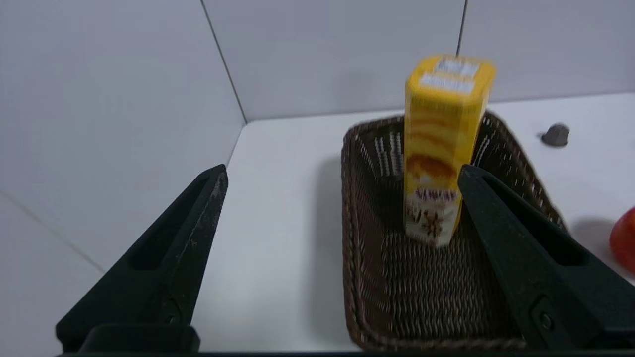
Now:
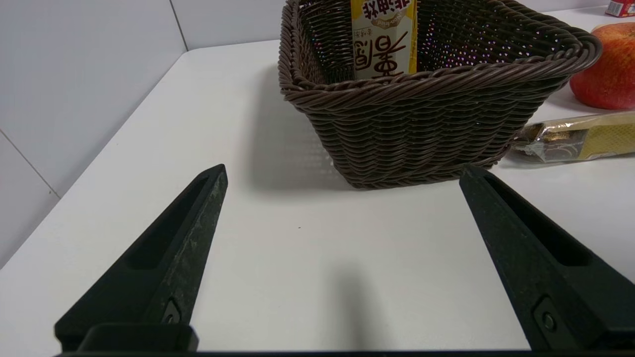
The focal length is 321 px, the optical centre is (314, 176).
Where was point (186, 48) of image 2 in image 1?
[245, 121]
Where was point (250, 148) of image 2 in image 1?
[310, 274]
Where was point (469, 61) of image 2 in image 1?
hidden
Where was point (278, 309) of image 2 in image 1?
out of view
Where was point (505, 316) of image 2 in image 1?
out of view
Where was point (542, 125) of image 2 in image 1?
hidden
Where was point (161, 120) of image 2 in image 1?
[232, 224]
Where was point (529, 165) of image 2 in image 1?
hidden
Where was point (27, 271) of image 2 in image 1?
out of view
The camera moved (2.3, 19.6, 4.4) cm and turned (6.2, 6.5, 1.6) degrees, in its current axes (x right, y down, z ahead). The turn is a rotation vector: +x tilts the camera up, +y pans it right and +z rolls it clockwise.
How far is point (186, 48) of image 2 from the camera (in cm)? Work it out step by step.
Match in image 1: (245, 121)
Lens distortion: small
Without the rotation = (245, 121) rotated by (-6.2, -6.5, -1.6) degrees = (206, 158)
Shift in y = 158 - 48 = 110 px
Pixels from centre = 158 - 176 = -18 px
Depth = (focal length × move down - pixels from centre × move ahead) / shift = (321 × 19.6 - (-18) × 4.4) / 110 = (6291.6 - (-79.2)) / 110 = 6370.8 / 110 = 57.9 cm
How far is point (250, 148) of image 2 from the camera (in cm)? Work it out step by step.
Match in image 1: (310, 274)
Lens distortion: small
Without the rotation = (310, 274) rotated by (-6.2, -6.5, -1.6) degrees = (276, 315)
Shift in y = 315 - 148 = 167 px
Pixels from centre = 315 - 176 = 139 px
Depth = (focal length × move down - pixels from centre × move ahead) / shift = (321 × 19.6 - 139 × 4.4) / 167 = (6291.6 - 611.6) / 167 = 5680 / 167 = 34.0 cm
